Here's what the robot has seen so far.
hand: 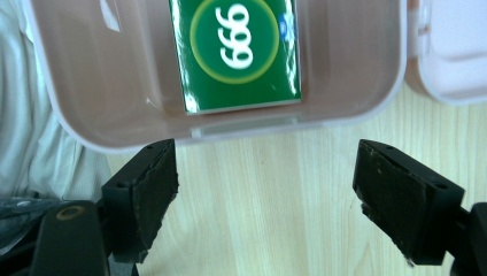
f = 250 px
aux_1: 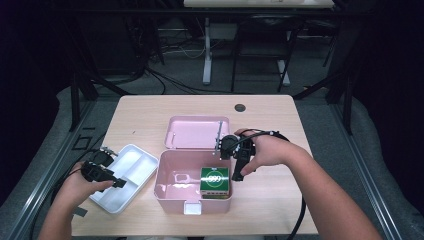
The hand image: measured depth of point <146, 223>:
0.072 m.
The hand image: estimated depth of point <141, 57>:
0.222 m.
